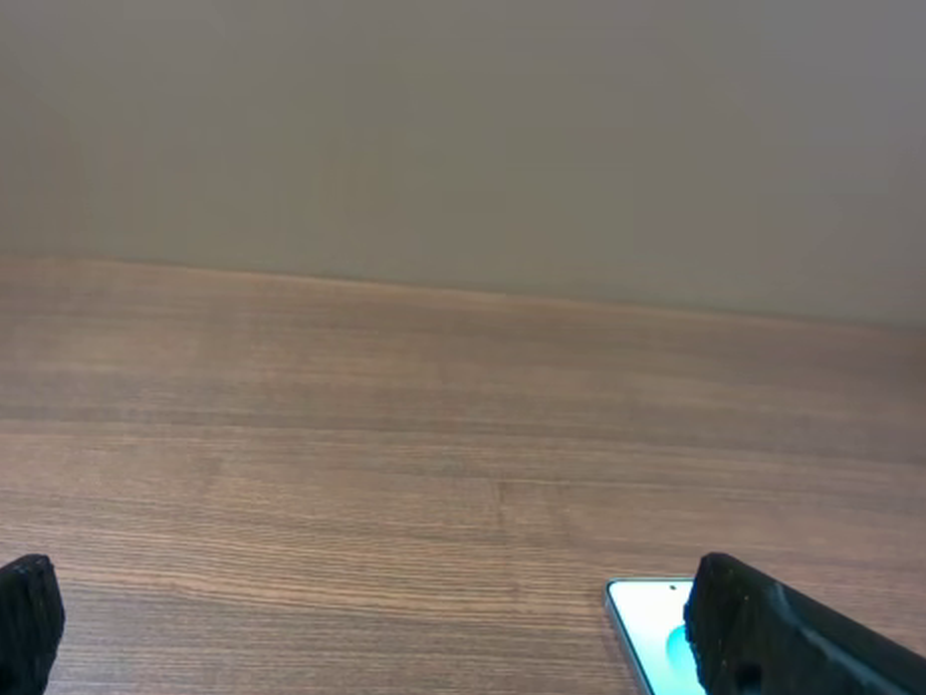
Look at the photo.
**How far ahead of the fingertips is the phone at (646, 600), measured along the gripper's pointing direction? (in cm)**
About 16.1 centimeters.

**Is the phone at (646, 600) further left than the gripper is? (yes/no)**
No.

